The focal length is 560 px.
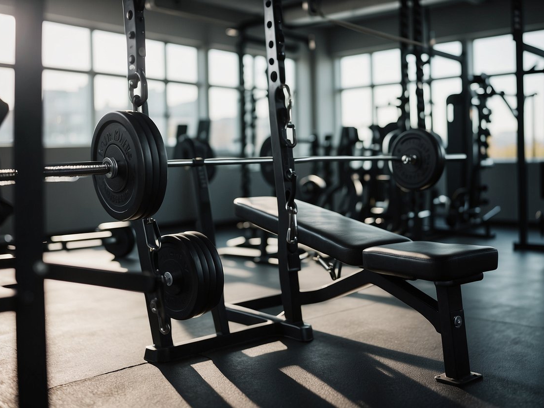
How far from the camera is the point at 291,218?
244 cm

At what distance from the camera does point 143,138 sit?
1801 mm

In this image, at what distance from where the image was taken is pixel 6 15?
5.96m

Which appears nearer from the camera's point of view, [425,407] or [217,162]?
[425,407]

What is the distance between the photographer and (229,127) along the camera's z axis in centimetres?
829

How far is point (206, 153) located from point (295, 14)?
2528 mm

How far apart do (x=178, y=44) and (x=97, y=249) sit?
3.22m

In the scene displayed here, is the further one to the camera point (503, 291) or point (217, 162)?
point (503, 291)

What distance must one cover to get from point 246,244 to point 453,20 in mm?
4639

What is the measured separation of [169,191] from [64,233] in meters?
1.47

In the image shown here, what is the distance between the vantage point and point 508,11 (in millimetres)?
7356

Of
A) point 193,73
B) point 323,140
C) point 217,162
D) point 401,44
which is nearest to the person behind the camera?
point 217,162

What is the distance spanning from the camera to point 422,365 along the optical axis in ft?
7.41

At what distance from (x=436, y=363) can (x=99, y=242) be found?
4.56 metres

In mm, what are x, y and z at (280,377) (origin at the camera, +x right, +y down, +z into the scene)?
(32, 667, 2164)

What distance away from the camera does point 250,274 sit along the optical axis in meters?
4.44

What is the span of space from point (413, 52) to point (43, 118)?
3830 mm

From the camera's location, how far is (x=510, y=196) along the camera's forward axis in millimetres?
7477

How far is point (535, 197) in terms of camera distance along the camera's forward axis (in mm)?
7264

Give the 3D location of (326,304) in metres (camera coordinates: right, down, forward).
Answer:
(0.33, 0.61, 3.42)

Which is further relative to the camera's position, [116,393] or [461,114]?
[461,114]

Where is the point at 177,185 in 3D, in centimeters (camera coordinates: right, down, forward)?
(-125, -25, 742)

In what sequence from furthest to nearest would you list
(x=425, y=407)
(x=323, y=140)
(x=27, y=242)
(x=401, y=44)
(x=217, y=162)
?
(x=323, y=140) > (x=401, y=44) > (x=217, y=162) > (x=425, y=407) > (x=27, y=242)
